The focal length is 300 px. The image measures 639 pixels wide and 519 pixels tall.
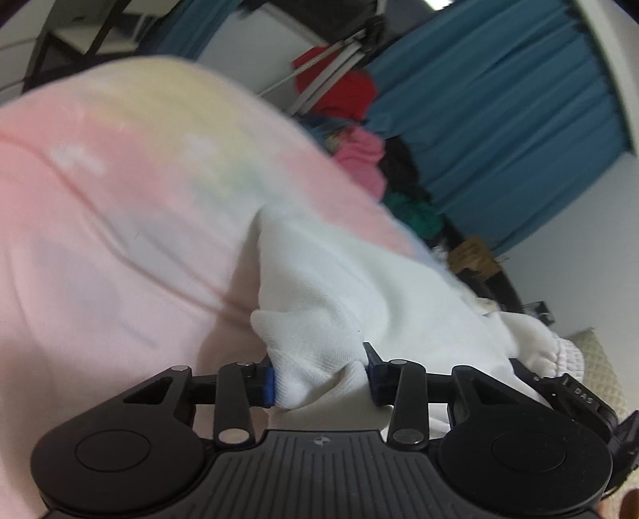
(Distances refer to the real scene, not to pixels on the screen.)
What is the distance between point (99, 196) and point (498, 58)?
6.632ft

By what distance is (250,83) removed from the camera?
4.760 feet

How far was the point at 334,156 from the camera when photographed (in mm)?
1376

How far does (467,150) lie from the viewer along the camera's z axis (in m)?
1.637

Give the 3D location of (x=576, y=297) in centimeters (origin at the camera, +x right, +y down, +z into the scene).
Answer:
(163.7, 9.9, 138.2)

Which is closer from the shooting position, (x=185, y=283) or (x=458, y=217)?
(x=185, y=283)

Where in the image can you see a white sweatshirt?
(358, 287)

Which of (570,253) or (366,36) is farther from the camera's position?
(570,253)

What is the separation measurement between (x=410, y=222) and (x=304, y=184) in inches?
39.42

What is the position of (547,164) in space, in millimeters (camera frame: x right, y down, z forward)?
(1642, -841, 1564)

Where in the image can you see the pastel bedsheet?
(120, 223)

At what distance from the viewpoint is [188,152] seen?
348mm

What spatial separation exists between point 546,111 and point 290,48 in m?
1.686

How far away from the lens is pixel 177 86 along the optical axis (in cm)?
41.0

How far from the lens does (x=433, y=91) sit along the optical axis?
140.5 cm

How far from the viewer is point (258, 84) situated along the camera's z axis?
4.773ft

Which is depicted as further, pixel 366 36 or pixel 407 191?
pixel 407 191

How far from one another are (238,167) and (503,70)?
185.3 cm

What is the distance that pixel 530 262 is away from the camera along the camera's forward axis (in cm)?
187.4
